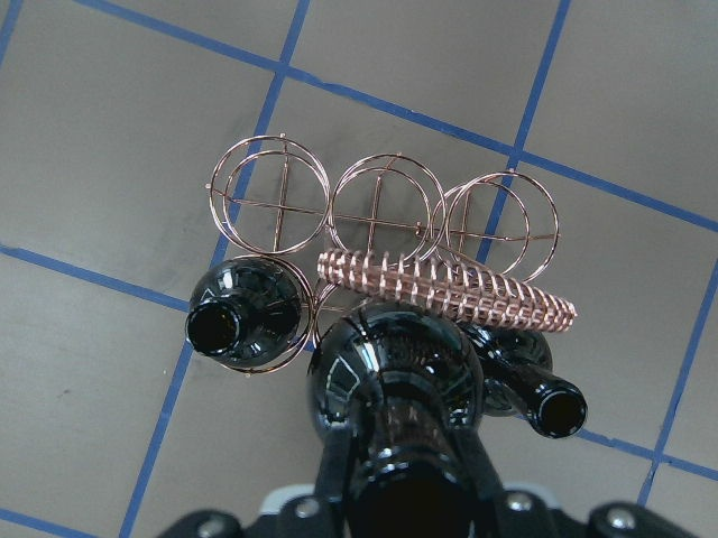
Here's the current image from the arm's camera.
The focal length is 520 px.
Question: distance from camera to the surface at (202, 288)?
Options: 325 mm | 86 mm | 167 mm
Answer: 325 mm

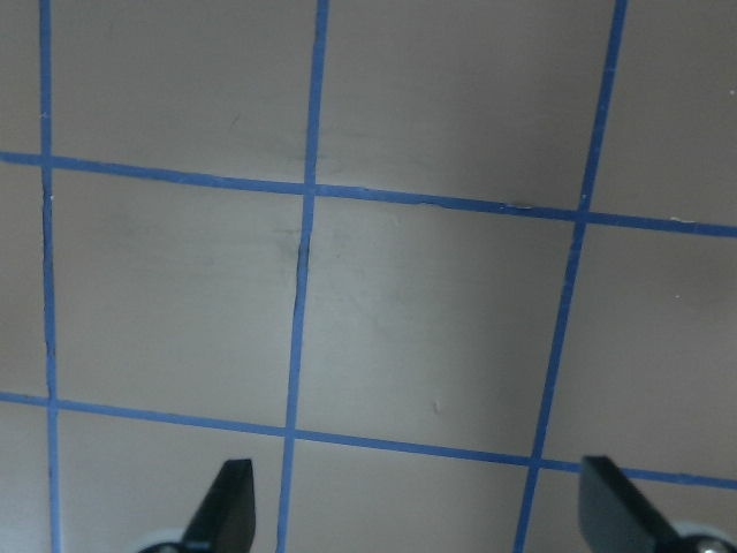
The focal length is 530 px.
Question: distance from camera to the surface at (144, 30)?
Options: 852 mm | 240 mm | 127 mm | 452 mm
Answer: 452 mm

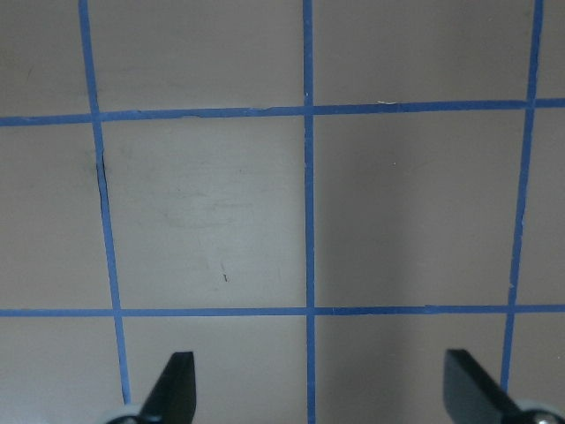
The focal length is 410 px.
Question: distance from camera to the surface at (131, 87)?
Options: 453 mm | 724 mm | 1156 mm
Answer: 453 mm

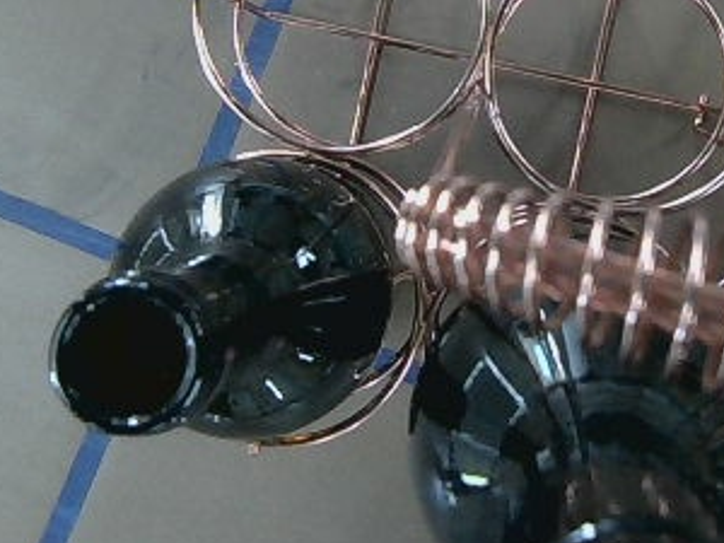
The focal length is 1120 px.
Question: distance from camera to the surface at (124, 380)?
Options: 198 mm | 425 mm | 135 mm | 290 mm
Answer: 198 mm

